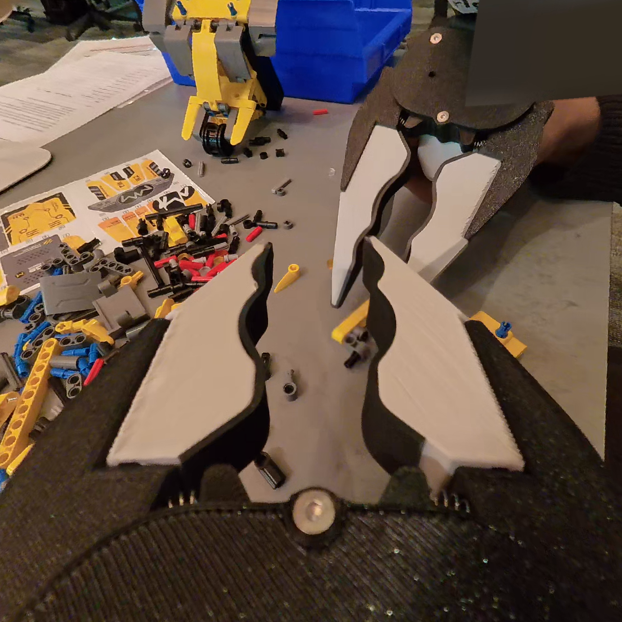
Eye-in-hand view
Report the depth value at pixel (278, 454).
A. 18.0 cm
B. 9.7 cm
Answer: A
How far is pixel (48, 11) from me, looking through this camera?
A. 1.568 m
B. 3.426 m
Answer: B
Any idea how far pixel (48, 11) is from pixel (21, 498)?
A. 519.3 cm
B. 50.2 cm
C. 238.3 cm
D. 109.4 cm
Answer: A
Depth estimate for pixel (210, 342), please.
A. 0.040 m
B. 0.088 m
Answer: B
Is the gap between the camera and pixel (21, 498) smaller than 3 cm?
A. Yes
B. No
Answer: B
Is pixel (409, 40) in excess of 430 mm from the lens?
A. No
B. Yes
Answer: A
